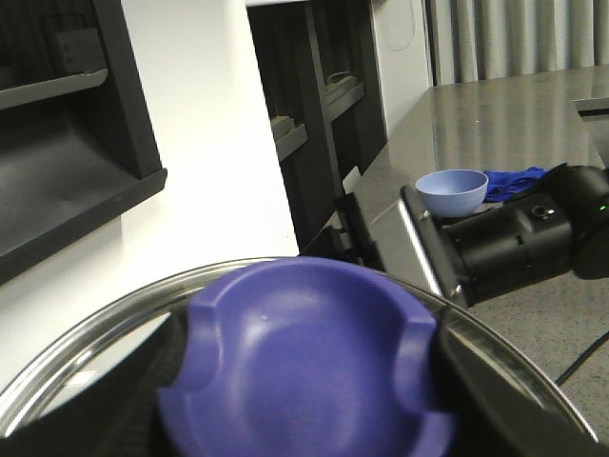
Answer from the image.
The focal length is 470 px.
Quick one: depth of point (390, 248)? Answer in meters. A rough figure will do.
0.28 m, roughly.
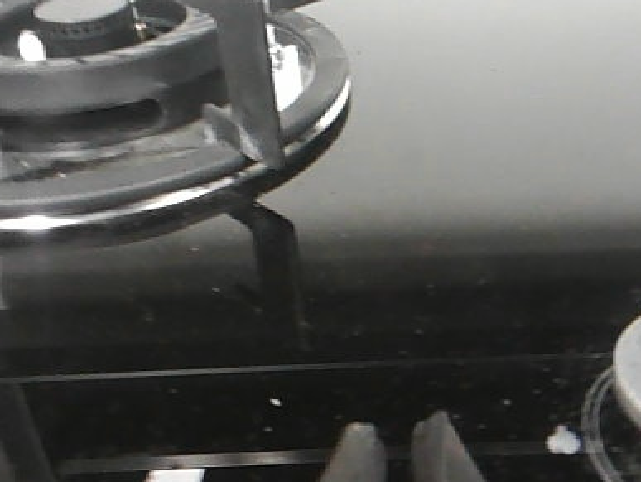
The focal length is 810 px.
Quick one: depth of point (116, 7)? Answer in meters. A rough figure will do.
0.30 m, roughly.
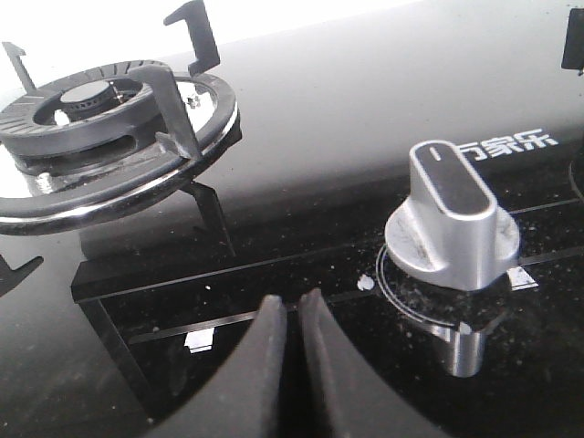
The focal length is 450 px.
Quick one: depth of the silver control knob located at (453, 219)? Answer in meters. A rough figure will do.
0.13 m, roughly.
